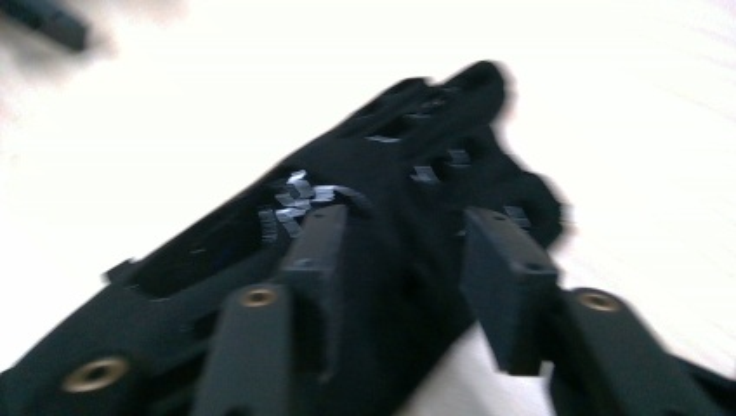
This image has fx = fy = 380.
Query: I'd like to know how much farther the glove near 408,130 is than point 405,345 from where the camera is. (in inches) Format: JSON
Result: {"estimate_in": 1.2}
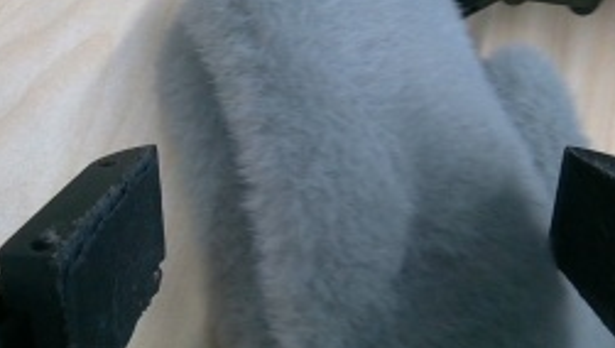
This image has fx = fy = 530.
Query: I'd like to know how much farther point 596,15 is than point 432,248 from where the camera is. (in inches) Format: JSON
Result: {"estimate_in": 5.7}
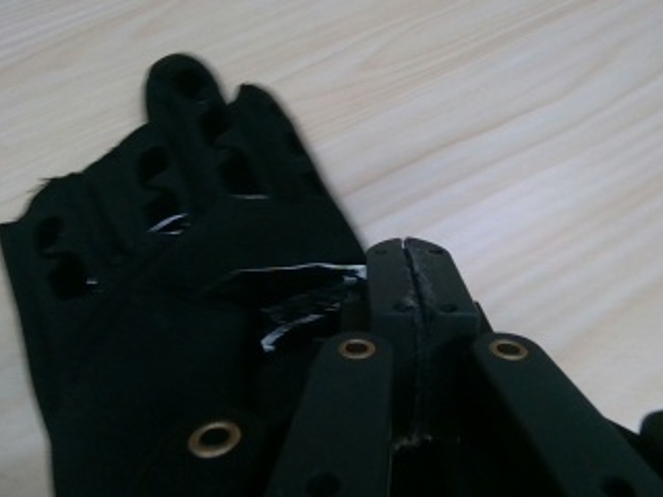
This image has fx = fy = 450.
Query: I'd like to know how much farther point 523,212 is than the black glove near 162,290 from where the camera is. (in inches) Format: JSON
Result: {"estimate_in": 1.1}
